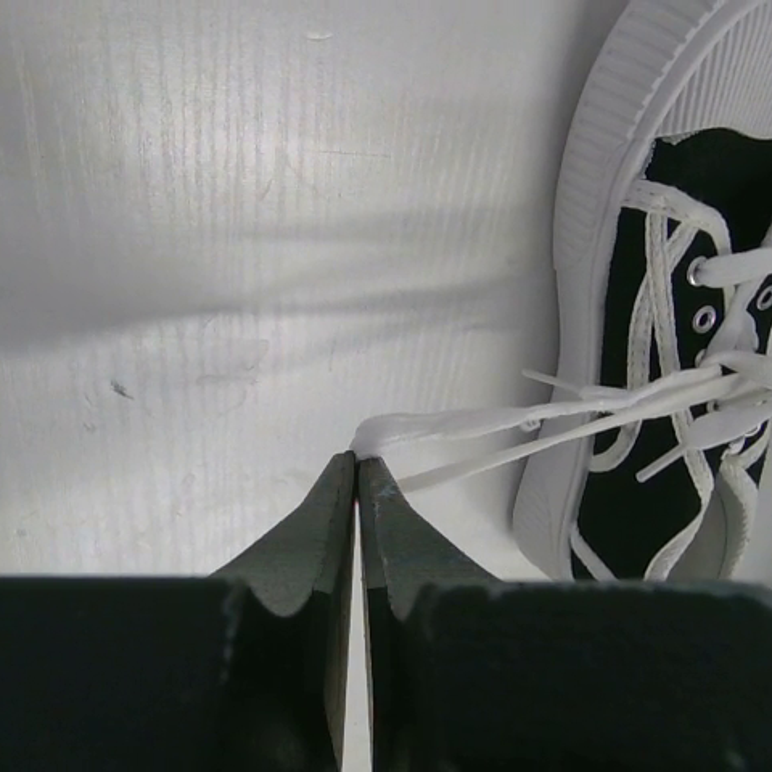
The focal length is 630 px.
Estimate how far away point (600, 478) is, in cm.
23.8
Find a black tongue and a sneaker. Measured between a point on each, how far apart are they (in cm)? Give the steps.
Black tongue: pixel (742, 176), depth ≈ 19.5 cm
Sneaker: pixel (721, 113), depth ≈ 17.9 cm
Offset in the image plane ≈ 2.0 cm
Depth offset = 19.5 - 17.9 = 1.6 cm
Total distance = √(offset in the image plane² + depth offset²) = √(2.0² + 1.6²) = 2.6 cm
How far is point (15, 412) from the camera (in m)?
0.162
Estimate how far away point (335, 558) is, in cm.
8.7
